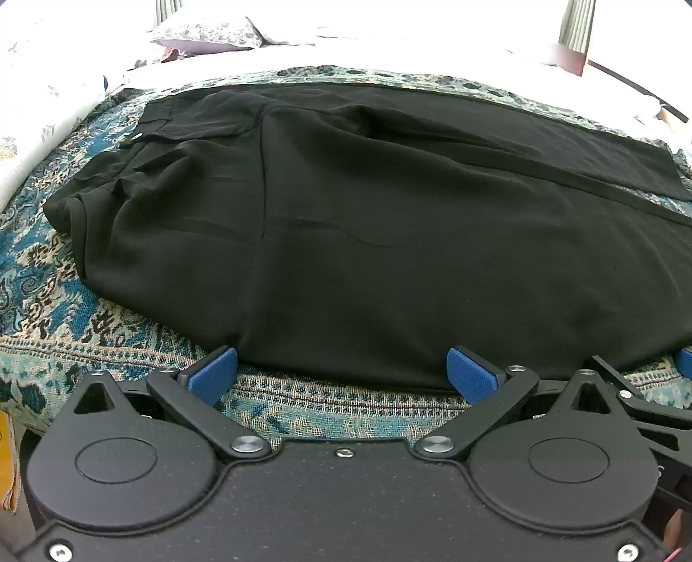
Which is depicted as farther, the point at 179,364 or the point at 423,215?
the point at 423,215

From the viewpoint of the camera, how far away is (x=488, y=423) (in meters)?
0.064

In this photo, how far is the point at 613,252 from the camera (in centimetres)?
20.2

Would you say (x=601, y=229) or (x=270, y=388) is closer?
(x=270, y=388)

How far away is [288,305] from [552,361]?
5.70 inches

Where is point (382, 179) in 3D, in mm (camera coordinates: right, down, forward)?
(28, -69, 235)

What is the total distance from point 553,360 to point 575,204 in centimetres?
18.2

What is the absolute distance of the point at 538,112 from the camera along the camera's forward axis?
47.7 cm

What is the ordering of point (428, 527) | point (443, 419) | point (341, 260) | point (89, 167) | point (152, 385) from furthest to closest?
point (89, 167) → point (341, 260) → point (443, 419) → point (152, 385) → point (428, 527)

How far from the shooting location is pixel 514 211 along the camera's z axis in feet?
0.752

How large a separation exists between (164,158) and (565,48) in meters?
2.013

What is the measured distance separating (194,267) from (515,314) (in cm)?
18.8

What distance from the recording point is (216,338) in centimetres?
14.7

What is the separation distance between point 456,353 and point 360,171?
0.522ft

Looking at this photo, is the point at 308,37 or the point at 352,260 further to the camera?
the point at 308,37

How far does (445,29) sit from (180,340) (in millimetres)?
1779

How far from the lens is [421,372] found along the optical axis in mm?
141

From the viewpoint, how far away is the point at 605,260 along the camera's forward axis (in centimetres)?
19.5

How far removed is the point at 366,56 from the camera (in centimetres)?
69.3

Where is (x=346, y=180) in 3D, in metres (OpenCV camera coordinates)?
(0.001, -0.066, 0.231)

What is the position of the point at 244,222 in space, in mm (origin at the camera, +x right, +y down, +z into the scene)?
(-66, -32, 203)

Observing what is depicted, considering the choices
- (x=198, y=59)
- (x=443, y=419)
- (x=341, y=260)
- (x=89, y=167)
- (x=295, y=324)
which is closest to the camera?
(x=443, y=419)

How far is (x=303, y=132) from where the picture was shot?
252 mm
